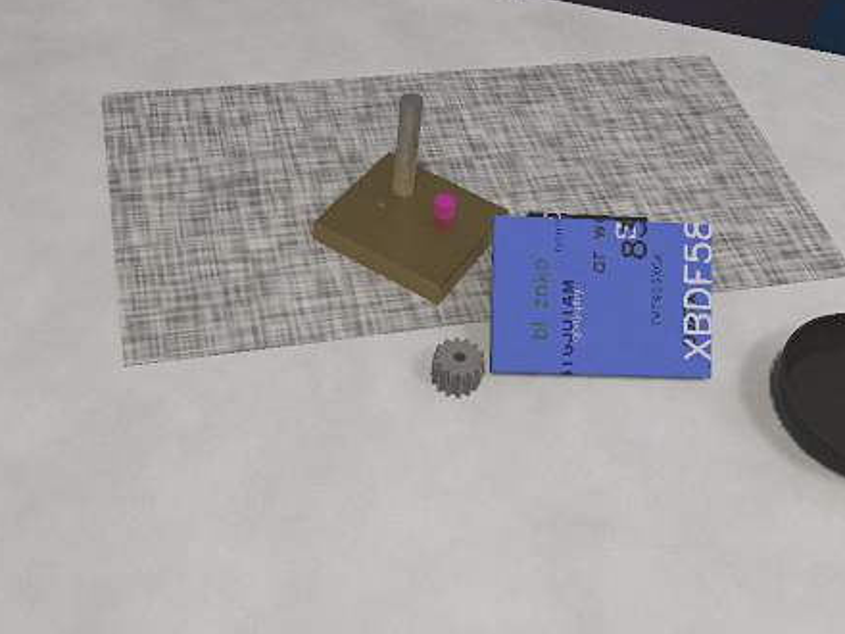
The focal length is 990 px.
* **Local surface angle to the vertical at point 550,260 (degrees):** 56°
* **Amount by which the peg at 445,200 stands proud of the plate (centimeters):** 0.9cm
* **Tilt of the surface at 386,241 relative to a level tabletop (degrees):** 0°
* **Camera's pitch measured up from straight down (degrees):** 42°
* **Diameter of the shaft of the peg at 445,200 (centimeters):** 1.1cm
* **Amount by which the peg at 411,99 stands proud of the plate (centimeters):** 5.8cm
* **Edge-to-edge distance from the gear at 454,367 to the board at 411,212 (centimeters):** 3.4cm
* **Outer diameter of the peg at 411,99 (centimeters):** 1.1cm
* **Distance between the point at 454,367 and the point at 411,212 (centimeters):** 10.7cm
